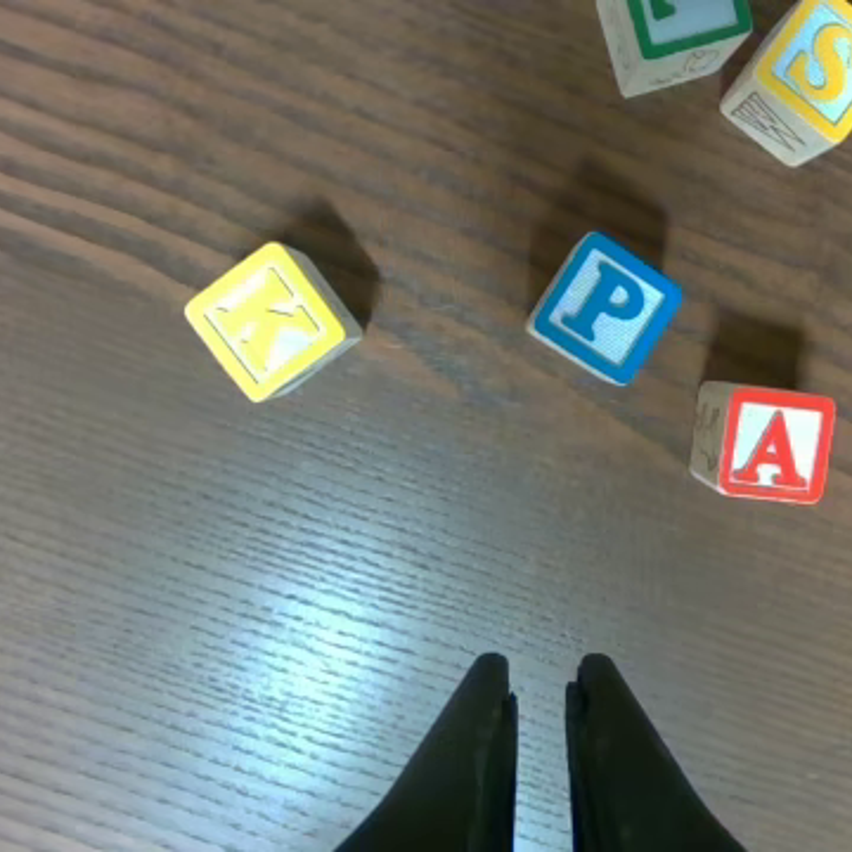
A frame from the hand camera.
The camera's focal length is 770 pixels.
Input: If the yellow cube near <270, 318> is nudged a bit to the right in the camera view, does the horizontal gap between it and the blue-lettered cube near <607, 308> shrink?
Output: yes
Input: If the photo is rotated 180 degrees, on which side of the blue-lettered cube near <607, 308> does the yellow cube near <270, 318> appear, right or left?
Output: right
